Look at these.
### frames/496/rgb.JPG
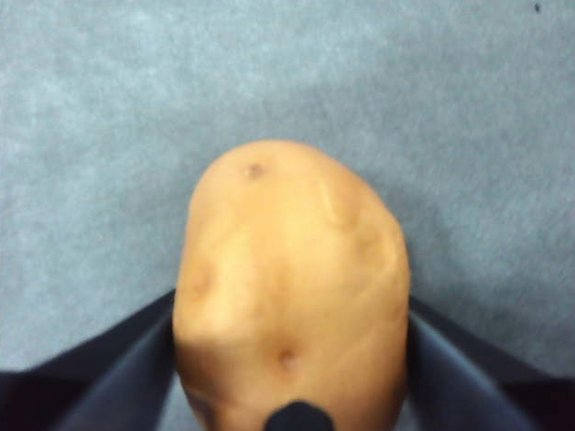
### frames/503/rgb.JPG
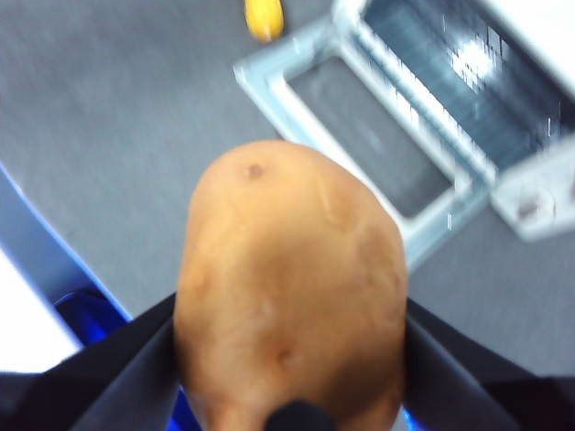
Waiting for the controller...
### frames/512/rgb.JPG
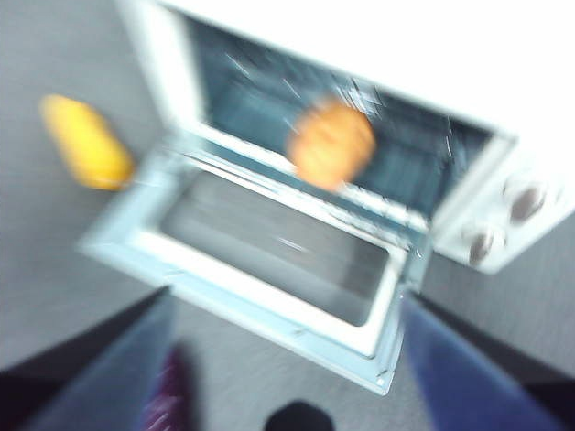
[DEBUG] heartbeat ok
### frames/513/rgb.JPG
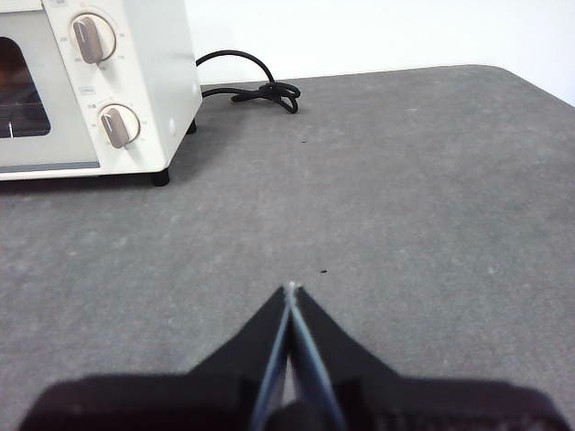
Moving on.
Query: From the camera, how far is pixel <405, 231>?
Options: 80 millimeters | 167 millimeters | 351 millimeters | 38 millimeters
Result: 351 millimeters
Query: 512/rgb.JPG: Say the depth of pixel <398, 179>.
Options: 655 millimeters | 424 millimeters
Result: 424 millimeters
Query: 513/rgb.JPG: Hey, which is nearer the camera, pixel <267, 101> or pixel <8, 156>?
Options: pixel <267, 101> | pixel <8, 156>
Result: pixel <8, 156>
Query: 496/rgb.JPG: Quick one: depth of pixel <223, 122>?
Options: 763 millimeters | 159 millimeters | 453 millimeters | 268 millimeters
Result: 159 millimeters
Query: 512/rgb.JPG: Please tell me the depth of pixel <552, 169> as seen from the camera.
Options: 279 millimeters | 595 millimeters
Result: 279 millimeters
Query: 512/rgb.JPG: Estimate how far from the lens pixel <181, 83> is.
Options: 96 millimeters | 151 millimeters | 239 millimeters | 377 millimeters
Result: 377 millimeters
